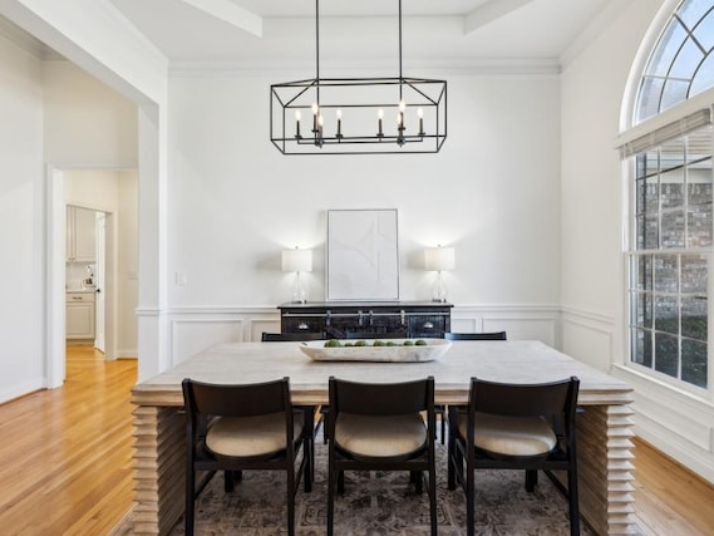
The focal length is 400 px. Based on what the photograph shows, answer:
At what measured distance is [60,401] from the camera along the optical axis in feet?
12.9

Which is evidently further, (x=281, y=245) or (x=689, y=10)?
(x=281, y=245)

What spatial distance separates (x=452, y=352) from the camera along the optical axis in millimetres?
2331

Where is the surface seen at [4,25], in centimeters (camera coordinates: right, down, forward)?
(-321, -221, 381)

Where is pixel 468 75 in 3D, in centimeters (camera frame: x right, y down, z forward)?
(114, -194, 402)

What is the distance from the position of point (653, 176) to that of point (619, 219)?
39 cm

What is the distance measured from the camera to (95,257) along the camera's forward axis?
6341 millimetres

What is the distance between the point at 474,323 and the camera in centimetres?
406

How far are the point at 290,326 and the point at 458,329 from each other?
1.69 m

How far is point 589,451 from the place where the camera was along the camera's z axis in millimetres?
1845

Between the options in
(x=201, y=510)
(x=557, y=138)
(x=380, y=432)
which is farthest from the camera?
(x=557, y=138)

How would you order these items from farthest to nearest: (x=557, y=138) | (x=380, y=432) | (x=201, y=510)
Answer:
(x=557, y=138) > (x=201, y=510) > (x=380, y=432)

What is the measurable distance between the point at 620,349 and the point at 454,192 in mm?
2026

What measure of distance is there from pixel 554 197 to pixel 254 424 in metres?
3.57

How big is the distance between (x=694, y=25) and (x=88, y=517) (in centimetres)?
446

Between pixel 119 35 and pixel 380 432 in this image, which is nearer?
pixel 380 432

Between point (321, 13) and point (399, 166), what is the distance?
1512 mm

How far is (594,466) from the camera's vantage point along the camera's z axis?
71.1 inches

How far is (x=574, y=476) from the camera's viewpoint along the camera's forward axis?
5.35ft

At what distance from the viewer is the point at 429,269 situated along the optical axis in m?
3.86

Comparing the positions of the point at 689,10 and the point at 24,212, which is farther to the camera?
the point at 24,212

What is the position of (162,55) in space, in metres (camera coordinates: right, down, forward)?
(-1.87, -2.05, 3.98)

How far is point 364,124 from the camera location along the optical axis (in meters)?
4.09
